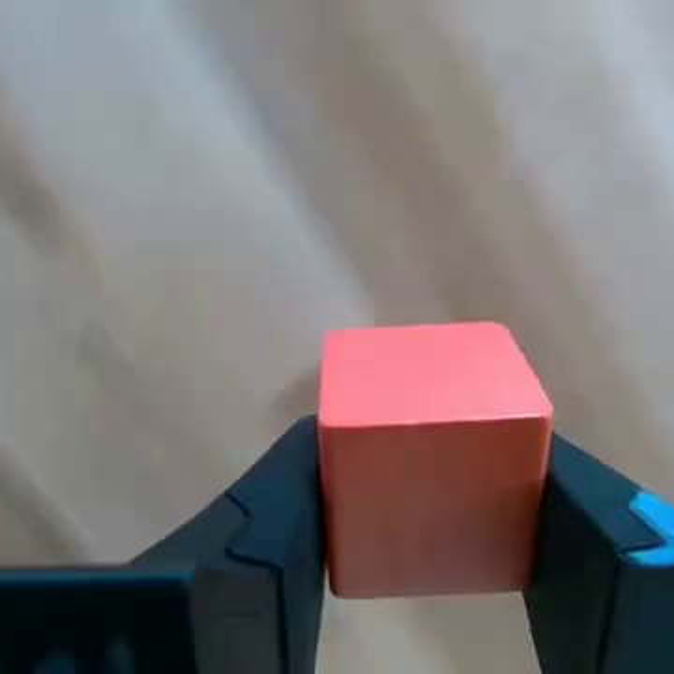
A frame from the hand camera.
Depth to the red cube, please. I need it in centimetres. No need to be exact. Leave out the unit.

7

What would you say the width of the red cube is? I need it in centimetres. No need to be exact. Leave out the unit.

3

